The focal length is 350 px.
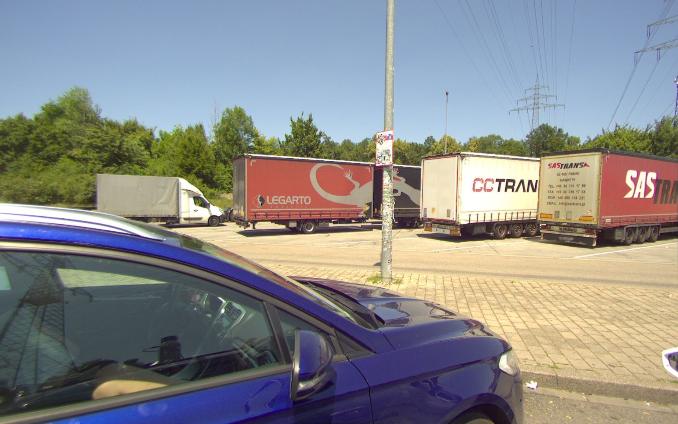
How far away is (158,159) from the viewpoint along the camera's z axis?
125 ft

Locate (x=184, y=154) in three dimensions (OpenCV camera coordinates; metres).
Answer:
(-16.55, -6.07, 36.66)

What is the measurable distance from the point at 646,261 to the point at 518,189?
7.78 metres

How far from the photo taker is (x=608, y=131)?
127 ft

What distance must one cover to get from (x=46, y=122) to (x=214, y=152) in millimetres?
20321

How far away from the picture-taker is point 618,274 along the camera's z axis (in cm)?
826

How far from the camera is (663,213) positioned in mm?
17807

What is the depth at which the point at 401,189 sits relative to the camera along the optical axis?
73.5 feet

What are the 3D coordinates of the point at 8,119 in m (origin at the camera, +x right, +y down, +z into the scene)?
(-36.31, -9.95, 37.88)

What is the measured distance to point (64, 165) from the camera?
35.0 metres

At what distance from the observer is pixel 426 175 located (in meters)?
17.5

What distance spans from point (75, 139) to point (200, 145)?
13.8 meters

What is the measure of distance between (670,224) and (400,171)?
1455cm

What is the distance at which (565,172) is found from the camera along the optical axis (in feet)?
50.0

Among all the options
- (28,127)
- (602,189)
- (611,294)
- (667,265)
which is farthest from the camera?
(28,127)

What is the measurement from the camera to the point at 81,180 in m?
28.9

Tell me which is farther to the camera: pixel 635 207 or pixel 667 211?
pixel 667 211

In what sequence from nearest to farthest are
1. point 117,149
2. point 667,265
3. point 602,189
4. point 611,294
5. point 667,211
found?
point 611,294 < point 667,265 < point 602,189 < point 667,211 < point 117,149

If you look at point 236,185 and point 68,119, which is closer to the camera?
point 236,185

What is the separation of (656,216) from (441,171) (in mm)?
11161

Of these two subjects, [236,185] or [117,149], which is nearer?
[236,185]

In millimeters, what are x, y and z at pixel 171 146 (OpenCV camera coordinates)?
(-19830, -7659, 40579)

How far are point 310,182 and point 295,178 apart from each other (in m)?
0.89
